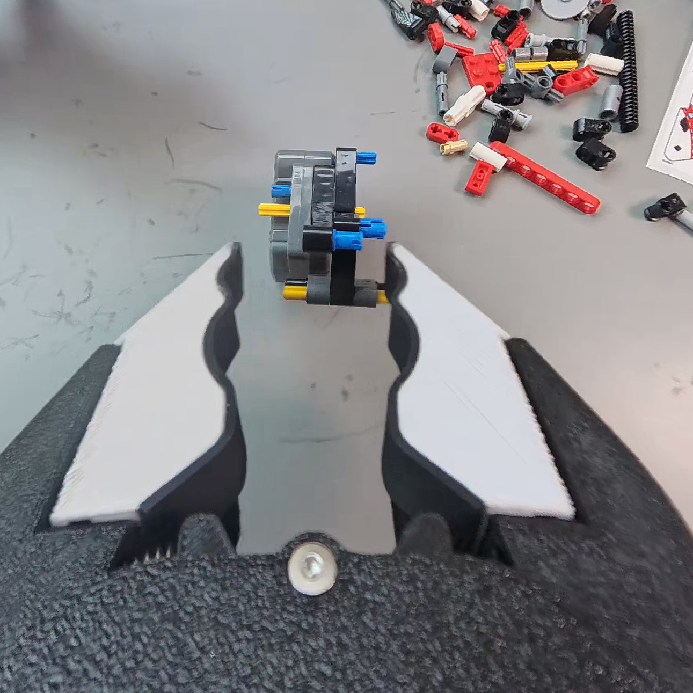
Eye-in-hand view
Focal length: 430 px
Along the camera's viewing axis, the grey table at pixel (25, 165) is 7.5 inches out.
Seen from the camera, the spot at pixel (605, 31) lies at a depth of 8.5 inches.
Looking through the camera, the spot at pixel (549, 489) is about 2.8 inches away.
Straight-line distance, the grey table at pixel (25, 165) to the spot at pixel (322, 356): 6.8 inches.
From the viewpoint of this photo, the spot at pixel (591, 485) is 2.8 inches away.
The spot at pixel (322, 356) has a depth from the camera of 7.2 inches.
The picture puts the spot at pixel (495, 542) at a depth of 2.6 inches.
